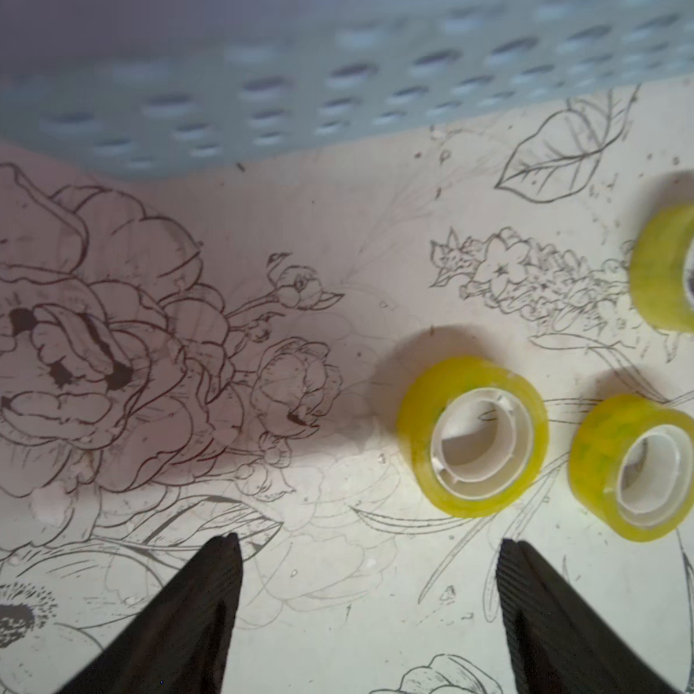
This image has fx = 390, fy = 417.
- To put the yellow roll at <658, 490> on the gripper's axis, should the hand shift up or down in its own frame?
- down
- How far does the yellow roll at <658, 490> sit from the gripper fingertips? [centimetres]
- approx. 12.2cm
